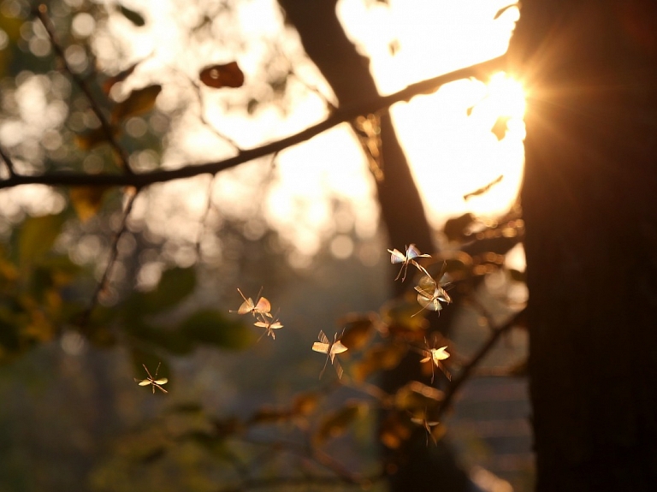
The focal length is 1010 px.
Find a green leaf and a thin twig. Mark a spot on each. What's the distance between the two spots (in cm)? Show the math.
Green leaf: pixel (216, 330), depth ~ 91.7 cm
Thin twig: pixel (83, 87), depth ~ 84.5 cm
Offset across the image ~ 23.4 cm
Depth offset = 91.7 - 84.5 = 7.2 cm
Total distance = sqrt(offset across the image**2 + depth offset**2) = sqrt(23.4**2 + 7.2**2) = 24.5 cm
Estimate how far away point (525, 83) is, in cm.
78.8
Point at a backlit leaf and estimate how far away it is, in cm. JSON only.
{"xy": [338, 422], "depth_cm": 107.9}
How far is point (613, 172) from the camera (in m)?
0.755
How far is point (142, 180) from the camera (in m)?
0.808
